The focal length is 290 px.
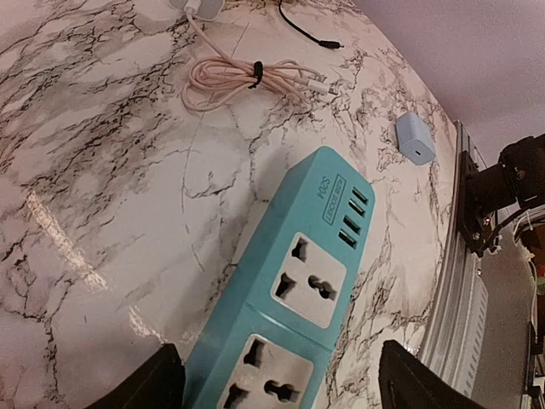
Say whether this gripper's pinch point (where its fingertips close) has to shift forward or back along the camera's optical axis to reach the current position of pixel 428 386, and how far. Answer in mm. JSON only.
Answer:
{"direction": "back", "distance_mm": 33}

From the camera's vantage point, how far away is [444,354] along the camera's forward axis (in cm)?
21.3

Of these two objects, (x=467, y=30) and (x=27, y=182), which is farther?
(x=467, y=30)

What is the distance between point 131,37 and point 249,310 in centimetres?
17.8

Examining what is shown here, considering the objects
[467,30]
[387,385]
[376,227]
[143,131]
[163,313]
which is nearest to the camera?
[387,385]

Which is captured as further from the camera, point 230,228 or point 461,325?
point 461,325

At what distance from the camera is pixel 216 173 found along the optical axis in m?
0.151

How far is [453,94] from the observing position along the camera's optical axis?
1.517 ft

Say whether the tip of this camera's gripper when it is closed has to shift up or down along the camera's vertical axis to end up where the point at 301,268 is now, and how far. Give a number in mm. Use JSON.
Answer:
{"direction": "up", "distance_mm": 28}

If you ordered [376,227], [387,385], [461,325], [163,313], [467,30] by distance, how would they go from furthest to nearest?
1. [467,30]
2. [461,325]
3. [376,227]
4. [163,313]
5. [387,385]

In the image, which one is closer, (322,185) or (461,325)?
(322,185)

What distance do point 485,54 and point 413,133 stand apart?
1.114 ft

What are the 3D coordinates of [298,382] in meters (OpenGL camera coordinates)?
(0.008, -0.069, -0.102)

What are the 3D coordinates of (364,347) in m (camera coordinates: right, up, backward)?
(0.056, -0.088, -0.166)

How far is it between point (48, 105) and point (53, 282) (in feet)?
0.291

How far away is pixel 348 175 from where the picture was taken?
0.531 ft

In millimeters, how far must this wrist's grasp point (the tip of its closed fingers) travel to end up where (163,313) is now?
55

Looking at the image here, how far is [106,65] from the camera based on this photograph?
5.22 inches

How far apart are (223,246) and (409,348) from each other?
163 millimetres

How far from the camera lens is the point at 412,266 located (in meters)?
0.223

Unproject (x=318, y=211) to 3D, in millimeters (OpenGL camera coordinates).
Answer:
(19, -1, -139)

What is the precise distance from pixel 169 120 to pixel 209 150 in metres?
0.028

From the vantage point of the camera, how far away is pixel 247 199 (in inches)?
6.14

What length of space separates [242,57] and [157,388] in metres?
0.210

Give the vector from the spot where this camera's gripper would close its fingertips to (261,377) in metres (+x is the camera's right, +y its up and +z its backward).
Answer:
(-0.007, -0.009, -0.002)

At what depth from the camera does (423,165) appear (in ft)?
0.988

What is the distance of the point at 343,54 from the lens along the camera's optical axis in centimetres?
29.1
